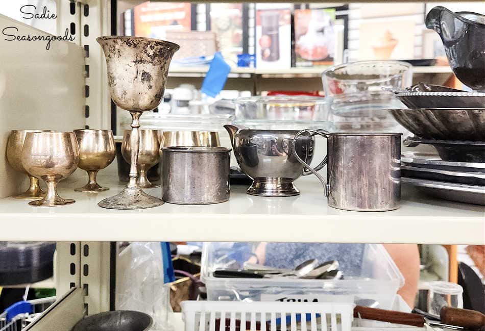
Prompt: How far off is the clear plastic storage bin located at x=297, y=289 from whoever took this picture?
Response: approximately 33.8 in

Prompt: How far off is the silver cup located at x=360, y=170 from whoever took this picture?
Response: approximately 23.8 in

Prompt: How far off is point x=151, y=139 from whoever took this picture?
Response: approximately 29.0 in

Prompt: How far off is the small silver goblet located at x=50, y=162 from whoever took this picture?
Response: approximately 24.1 in

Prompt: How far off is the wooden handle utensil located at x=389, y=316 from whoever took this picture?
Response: approximately 31.5 in

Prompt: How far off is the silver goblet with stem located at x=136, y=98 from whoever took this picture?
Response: approximately 24.3 in

